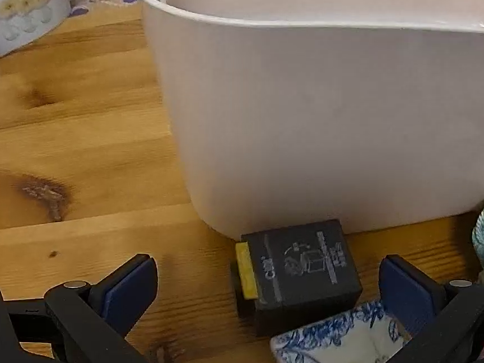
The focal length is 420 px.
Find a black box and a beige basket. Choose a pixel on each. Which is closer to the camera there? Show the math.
Black box: pixel (305, 273), depth: about 14.5 cm
Beige basket: pixel (368, 56), depth: about 9.8 cm
Comparison: 9.8 < 14.5
Closer to the camera: beige basket
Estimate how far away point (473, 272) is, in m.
0.177
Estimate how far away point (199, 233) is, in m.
0.191
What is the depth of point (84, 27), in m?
0.316
